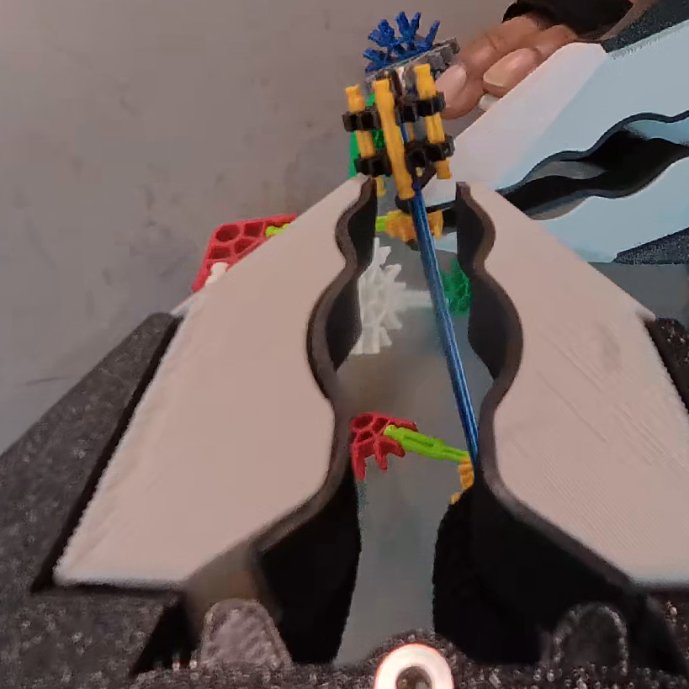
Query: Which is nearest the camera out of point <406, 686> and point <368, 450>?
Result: point <406, 686>
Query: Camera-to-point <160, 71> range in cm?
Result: 22.2 cm
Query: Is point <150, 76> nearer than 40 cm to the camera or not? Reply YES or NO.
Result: YES
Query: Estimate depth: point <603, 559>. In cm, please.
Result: 6.6 cm
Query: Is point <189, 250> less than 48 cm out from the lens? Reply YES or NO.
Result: YES
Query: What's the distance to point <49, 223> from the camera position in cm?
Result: 20.2 cm
